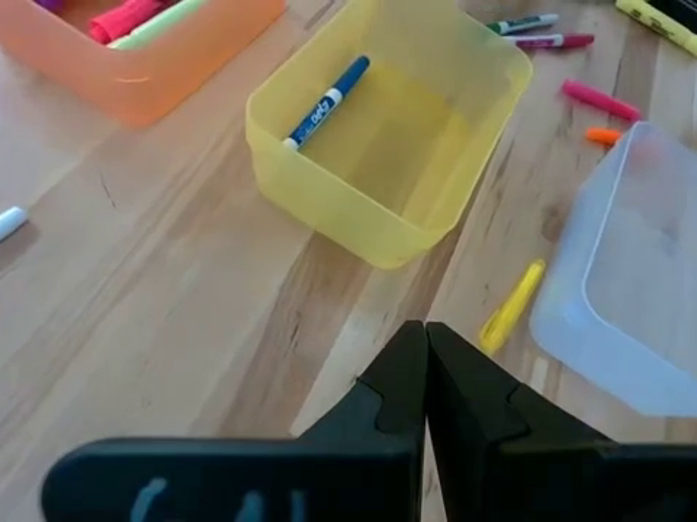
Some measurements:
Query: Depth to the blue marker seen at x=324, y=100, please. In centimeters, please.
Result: Around 33.0 cm.
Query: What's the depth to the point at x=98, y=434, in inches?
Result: Maybe 8.9 in.
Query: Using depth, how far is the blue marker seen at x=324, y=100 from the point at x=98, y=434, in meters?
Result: 0.240 m or so.
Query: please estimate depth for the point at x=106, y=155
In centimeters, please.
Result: I'd say 28.6 cm.
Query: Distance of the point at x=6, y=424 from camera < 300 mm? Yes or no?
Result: Yes
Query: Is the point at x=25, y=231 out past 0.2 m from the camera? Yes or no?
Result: Yes
